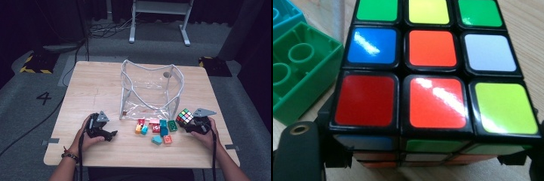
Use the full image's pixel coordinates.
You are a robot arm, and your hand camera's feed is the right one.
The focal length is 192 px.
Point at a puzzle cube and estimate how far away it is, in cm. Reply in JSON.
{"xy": [430, 64], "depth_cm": 5.2}
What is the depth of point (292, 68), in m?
0.095
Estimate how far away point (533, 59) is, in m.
0.135
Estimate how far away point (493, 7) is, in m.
0.066
